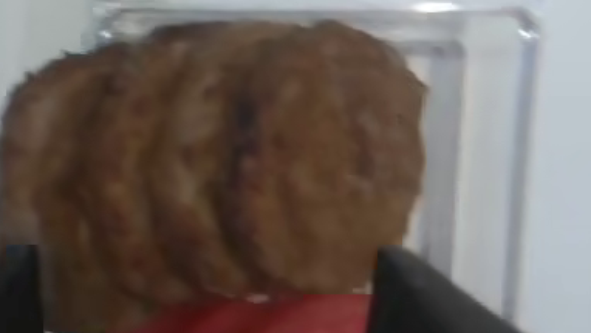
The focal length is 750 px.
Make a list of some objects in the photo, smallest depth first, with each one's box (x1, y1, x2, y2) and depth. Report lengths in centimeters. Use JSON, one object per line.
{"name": "brown meat patty", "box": [82, 25, 214, 304], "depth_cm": 20.5}
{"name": "brown meat patty", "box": [149, 22, 296, 297], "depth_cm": 20.5}
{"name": "brown meat patty", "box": [223, 22, 424, 293], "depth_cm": 22.8}

